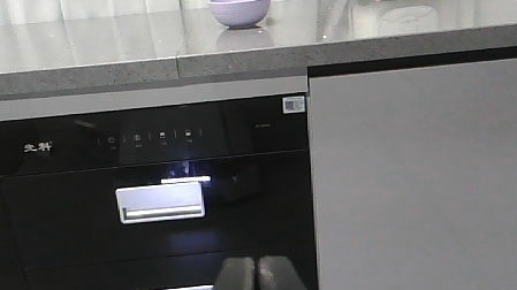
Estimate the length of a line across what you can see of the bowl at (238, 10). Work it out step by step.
True size ≈ 11.1 cm
Opposite edges: (213, 13), (267, 8)
Size in pixels = √((267 - 213)² + (13 - 8)²) = 54 px
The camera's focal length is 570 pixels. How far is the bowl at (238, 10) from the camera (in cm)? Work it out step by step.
Depth = focal length · true size / size in pixels = 570 · 11.1 / 54 = 117.2 cm
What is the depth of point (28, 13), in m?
1.581
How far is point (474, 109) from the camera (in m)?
1.046
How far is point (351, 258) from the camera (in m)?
1.170
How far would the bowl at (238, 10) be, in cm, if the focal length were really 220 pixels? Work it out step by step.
Depth = focal length · true size / size in pixels = 220 · 11.1 / 54 = 45.2 cm
